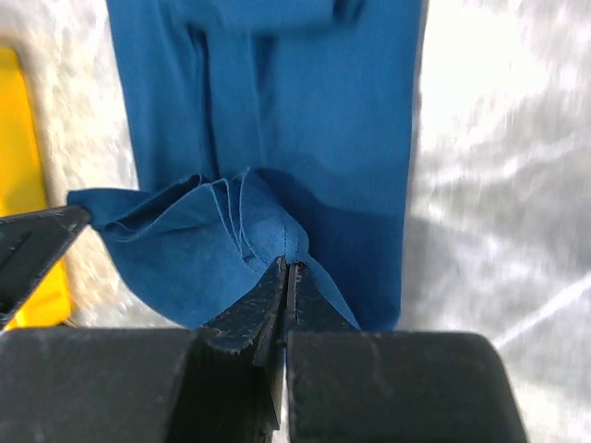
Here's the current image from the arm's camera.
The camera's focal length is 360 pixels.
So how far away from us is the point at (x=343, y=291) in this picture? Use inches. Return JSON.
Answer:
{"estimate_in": 8.9}
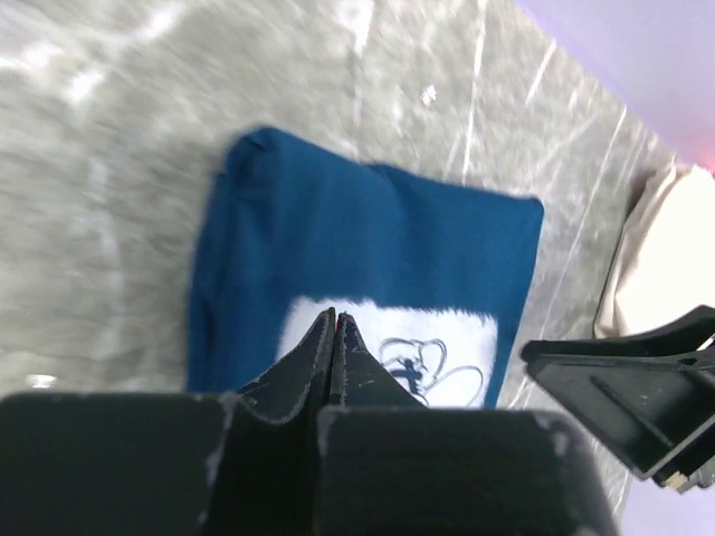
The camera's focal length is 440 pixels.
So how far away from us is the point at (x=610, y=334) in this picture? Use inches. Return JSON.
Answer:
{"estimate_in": 18.7}
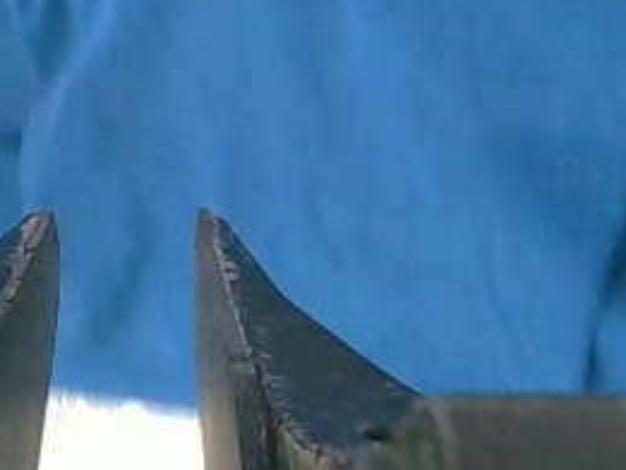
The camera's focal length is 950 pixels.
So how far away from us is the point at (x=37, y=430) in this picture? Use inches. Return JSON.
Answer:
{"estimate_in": 5.2}
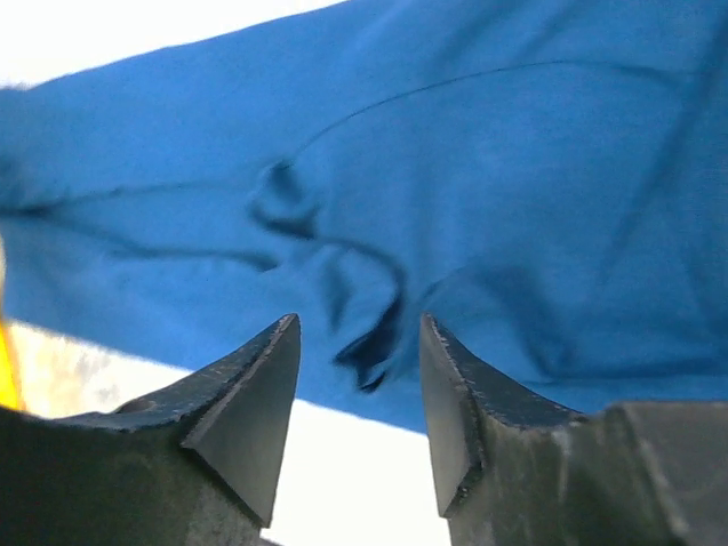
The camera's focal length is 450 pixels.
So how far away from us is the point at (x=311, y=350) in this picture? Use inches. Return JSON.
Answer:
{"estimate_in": 10.6}
